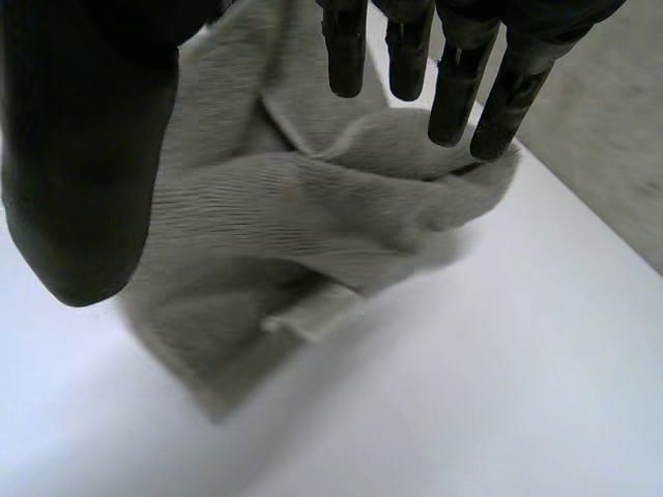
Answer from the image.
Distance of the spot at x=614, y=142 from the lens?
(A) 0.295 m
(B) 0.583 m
(B) 0.583 m
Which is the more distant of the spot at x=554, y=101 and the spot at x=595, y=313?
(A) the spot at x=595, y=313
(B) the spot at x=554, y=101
(B) the spot at x=554, y=101
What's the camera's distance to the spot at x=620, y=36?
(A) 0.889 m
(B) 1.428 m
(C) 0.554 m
(C) 0.554 m
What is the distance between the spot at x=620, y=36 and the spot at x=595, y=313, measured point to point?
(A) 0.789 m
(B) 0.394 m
(B) 0.394 m
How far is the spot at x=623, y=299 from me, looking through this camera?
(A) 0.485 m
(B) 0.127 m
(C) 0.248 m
(A) 0.485 m
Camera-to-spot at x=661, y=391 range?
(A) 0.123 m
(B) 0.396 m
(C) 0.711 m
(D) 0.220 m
(B) 0.396 m
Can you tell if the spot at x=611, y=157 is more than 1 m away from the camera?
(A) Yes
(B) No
(B) No
